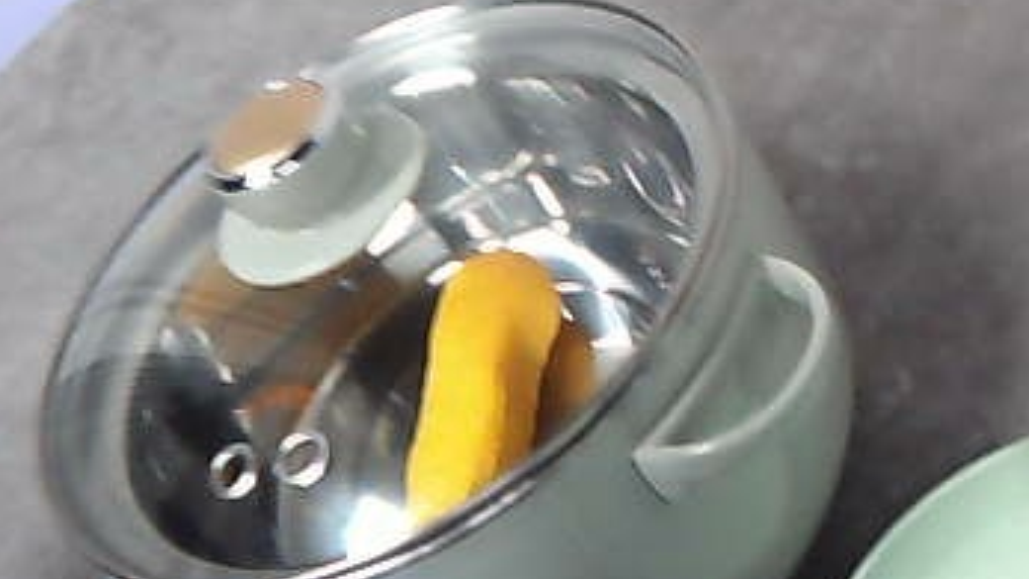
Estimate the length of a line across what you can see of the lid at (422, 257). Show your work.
Real span ~ 24.1 cm
Endpoints: (111, 570), (652, 28)
Apparent span = sqrt((652 - 111)**2 + (570 - 28)**2) = 766 px
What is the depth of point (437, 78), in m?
0.500
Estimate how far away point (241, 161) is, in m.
0.380
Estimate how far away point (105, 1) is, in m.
1.002
